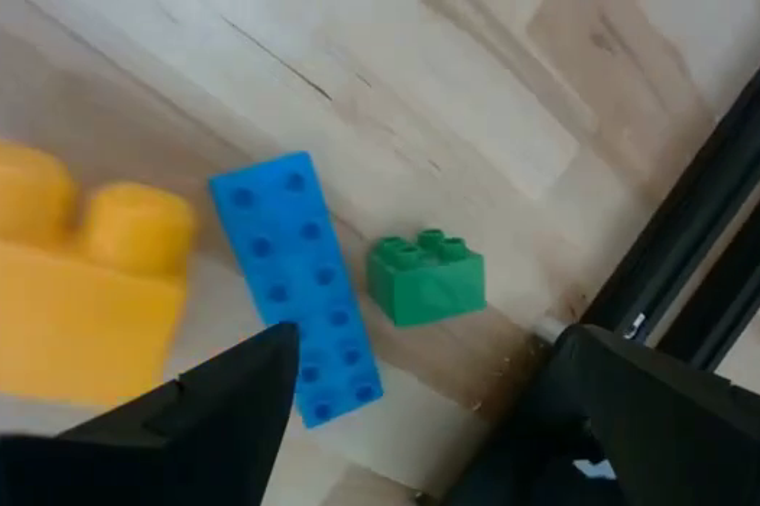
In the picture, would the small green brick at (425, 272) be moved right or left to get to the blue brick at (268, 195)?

Left.

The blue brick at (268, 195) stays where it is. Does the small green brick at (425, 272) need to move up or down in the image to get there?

Up.

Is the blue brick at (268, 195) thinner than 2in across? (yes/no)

Yes.

